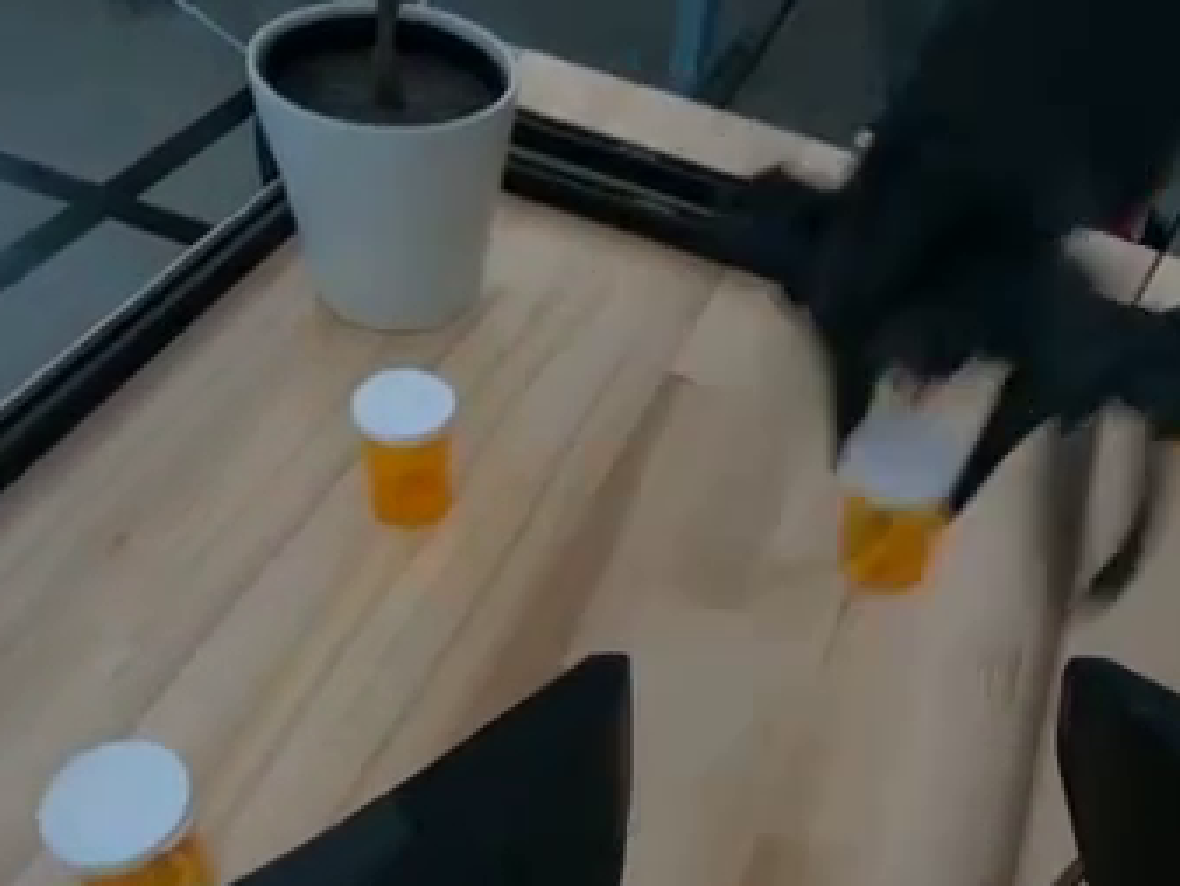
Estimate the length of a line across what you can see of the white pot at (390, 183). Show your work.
Real size ≈ 11.2 cm
Opposite edges: (278, 164), (502, 164)
Size in pixels = 502 - 278 = 224 px
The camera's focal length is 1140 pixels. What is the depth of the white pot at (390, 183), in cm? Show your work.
Depth = focal length × real size / size in pixels = 1140 × 11.2 / 224 = 57.0 cm
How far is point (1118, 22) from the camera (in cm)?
25.5
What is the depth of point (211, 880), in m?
0.43
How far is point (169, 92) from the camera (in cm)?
232.9
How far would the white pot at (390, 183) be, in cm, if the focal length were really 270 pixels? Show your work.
Depth = focal length × real size / size in pixels = 270 × 11.2 / 224 = 13.5 cm
